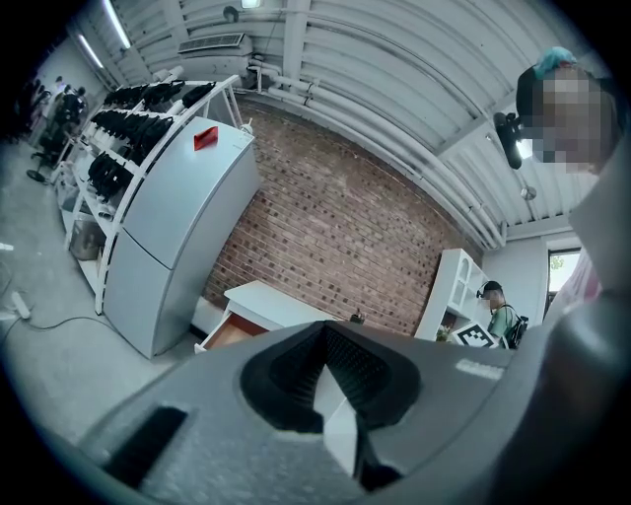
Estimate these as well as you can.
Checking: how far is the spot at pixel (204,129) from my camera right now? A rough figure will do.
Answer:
approximately 0.6 m
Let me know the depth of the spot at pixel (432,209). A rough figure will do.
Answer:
approximately 1.7 m
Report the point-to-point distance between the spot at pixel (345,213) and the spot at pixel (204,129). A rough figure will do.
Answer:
approximately 1.3 m
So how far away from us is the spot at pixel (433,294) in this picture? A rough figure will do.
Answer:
approximately 1.4 m
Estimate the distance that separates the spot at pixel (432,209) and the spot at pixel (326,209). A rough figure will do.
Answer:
approximately 1.4 m
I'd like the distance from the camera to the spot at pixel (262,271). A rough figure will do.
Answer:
approximately 1.2 m
